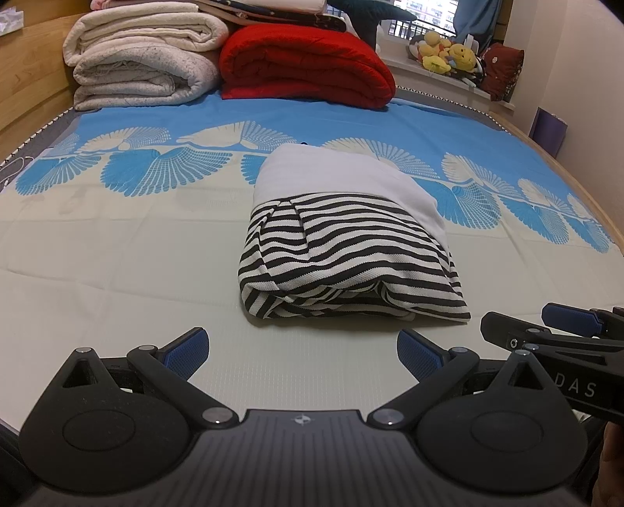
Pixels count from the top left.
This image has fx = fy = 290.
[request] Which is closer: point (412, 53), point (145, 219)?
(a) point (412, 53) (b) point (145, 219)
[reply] b
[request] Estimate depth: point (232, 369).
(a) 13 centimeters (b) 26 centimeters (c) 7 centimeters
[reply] b
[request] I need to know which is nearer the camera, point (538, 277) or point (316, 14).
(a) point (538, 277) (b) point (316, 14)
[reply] a
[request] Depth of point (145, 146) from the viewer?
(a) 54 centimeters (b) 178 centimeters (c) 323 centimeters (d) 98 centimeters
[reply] a
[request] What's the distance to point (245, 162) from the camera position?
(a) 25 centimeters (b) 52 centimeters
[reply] b
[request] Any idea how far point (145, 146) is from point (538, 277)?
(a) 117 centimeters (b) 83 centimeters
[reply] b
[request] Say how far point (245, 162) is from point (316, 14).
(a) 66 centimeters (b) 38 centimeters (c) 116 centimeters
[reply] a
